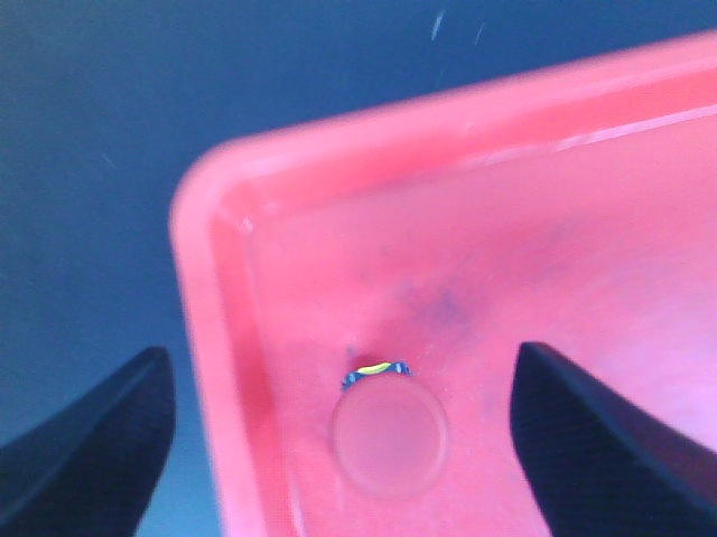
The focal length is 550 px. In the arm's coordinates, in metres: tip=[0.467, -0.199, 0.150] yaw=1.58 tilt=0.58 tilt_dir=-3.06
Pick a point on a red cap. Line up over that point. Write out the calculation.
Red cap: pixel (391, 437)
Going straight down, the gripper lands at: (352, 373)
Offset right in the image ≈ 0.013 m
Offset up in the image ≈ -0.020 m
Image right, in the arm's axes = (cos(yaw), sin(yaw)) = (cos(1.58), sin(1.58)) = (-0.009, 1.000)
Image up, in the arm's axes = (-sin(yaw), cos(yaw)) = (-1.000, -0.009)
Move = offset right * image right + offset up * image up = 0.013 * (-0.009, 1.000) + (-0.020) * (-1.000, -0.009) = (0.020, 0.013) m
Target = tip + move = (0.467, -0.199) + (0.020, 0.013) = (0.487, -0.186) m
Distance to move = sqrt(0.020^2 + 0.013^2) = 0.024 m
Already lined up (within 0.02 m)? 0.024 >= 0.02, so no
